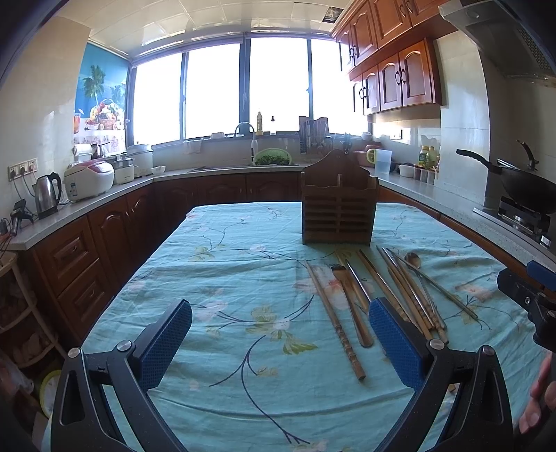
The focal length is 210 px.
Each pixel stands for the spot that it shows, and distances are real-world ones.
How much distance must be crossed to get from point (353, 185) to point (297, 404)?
403mm

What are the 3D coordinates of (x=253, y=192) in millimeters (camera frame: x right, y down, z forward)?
(-193, -318, 1445)

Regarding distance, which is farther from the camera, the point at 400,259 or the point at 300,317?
the point at 400,259

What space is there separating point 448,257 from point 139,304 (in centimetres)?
56.2

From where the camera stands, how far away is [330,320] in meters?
0.236

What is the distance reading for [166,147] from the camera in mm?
1750

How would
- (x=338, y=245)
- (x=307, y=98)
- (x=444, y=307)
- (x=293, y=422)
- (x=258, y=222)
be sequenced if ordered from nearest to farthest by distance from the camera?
(x=293, y=422), (x=444, y=307), (x=338, y=245), (x=258, y=222), (x=307, y=98)

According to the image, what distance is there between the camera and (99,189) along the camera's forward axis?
865 millimetres

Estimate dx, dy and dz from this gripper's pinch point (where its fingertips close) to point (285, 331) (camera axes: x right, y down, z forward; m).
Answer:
(0.005, 0.068, 0.091)

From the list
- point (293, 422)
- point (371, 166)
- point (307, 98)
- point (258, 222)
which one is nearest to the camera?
point (293, 422)

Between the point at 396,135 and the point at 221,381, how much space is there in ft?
6.724

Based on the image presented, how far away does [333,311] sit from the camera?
24.9 centimetres

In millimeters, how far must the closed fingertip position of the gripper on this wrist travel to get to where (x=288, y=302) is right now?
146

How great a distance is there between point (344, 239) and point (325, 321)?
220mm

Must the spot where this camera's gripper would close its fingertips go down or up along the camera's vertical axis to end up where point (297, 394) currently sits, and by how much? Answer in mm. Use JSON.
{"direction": "down", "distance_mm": 101}

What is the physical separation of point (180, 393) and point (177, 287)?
177 mm

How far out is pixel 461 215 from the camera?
0.472 m

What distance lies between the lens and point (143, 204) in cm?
123.1

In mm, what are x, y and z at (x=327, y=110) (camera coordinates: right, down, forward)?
(474, -1303, 1877)

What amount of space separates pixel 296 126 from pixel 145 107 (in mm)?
1688

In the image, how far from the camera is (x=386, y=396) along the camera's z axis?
135 mm

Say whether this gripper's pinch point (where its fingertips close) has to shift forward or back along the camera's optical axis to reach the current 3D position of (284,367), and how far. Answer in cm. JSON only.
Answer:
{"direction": "forward", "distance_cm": 4.7}

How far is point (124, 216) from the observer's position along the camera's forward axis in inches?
39.93

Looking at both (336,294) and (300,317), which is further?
(336,294)

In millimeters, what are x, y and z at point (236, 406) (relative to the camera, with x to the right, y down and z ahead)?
(-38, 142, 137)

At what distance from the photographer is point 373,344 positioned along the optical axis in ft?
0.643

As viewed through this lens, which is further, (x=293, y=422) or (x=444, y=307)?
(x=444, y=307)
